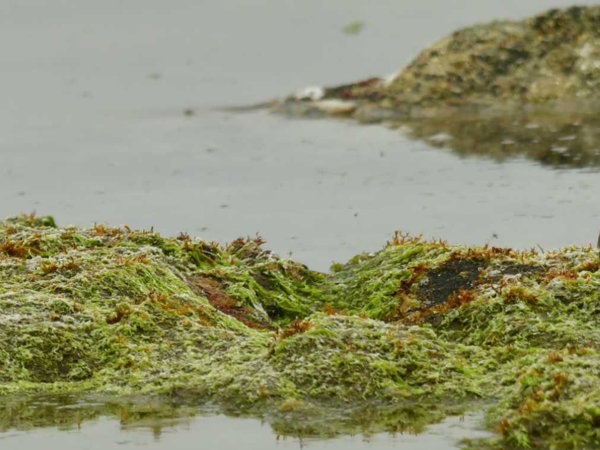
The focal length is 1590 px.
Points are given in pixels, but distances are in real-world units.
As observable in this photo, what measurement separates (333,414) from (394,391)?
0.40 metres

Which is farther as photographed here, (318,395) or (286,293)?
(286,293)

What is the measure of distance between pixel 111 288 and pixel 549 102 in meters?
8.91

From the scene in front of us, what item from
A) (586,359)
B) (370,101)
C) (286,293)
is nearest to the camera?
(586,359)

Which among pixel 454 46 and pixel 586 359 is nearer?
pixel 586 359

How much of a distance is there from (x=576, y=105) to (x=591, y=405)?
32.4ft

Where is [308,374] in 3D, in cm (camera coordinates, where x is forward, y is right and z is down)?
(940, 5, 87)

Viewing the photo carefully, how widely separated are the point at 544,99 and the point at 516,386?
9.40 m

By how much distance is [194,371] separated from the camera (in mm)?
9634

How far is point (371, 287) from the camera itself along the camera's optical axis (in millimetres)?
11337

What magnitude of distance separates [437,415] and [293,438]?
889 mm

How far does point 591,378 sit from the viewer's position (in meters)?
9.05

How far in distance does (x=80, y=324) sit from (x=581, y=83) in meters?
9.84

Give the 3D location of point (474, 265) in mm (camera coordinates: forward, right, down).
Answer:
(11102, 1198, 275)

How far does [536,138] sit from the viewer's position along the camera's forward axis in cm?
1695

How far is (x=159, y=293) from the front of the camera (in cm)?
1059

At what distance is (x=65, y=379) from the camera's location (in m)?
9.73

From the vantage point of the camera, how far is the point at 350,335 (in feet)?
31.8

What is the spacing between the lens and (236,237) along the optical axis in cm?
1351

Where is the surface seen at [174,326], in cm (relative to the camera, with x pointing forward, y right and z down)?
(1019, -80, 65)

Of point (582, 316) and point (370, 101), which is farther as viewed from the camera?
point (370, 101)

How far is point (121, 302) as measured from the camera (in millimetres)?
10295

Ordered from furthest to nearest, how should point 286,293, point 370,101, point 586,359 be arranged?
point 370,101, point 286,293, point 586,359
